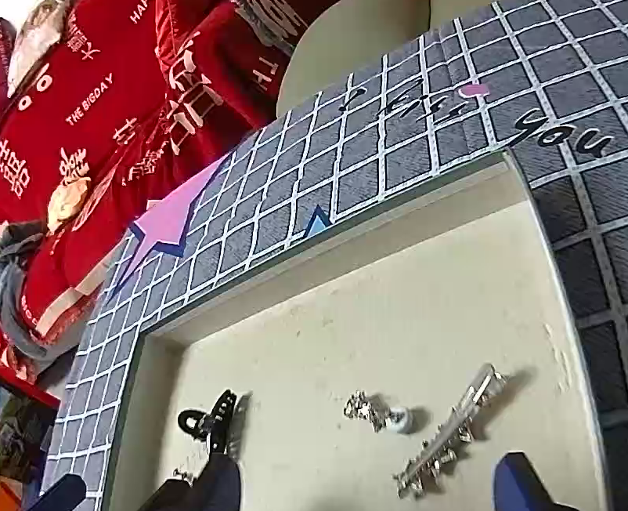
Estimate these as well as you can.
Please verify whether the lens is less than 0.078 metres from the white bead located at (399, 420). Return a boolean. false
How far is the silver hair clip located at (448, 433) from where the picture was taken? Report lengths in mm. 176
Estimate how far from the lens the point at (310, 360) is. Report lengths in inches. 10.2
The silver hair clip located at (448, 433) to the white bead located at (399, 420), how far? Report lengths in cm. 2.6
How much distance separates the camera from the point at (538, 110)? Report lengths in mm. 262
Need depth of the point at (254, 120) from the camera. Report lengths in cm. 92.7
